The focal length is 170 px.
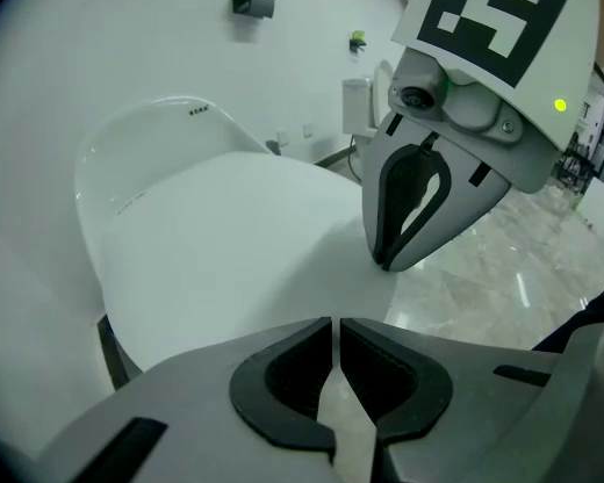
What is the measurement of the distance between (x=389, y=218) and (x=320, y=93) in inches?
55.89

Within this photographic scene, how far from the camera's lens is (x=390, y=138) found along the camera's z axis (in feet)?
0.31

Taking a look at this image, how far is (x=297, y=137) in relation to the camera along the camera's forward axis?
1096mm

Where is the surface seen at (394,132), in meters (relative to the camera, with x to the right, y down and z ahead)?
(0.058, -0.072, 0.092)

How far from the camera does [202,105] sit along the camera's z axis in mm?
353

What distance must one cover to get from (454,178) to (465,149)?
1.6cm

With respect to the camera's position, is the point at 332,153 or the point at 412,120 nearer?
the point at 412,120

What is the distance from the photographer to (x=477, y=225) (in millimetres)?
750

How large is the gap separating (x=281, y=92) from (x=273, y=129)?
9.02 inches

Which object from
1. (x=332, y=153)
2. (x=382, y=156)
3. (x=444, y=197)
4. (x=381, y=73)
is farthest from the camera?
(x=332, y=153)

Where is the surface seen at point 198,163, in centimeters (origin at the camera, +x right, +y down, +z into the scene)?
(-24.7, -17.7, 36.9)

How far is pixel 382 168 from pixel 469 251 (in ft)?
3.08

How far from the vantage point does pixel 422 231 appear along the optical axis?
0.09m

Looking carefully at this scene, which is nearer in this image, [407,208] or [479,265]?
[407,208]

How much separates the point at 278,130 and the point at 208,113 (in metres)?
0.68

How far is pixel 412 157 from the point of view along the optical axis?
0.298 feet

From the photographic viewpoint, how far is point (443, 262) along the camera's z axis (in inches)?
24.45

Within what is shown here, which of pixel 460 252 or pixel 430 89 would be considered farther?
pixel 460 252

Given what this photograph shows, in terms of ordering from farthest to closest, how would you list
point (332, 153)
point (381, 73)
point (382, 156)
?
1. point (332, 153)
2. point (381, 73)
3. point (382, 156)

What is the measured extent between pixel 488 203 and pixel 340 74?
175.8 cm

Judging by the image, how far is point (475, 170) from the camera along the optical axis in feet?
0.19

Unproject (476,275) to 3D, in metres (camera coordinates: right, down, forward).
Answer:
(0.753, 0.165, 0.537)

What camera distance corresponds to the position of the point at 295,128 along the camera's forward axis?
1.04 meters
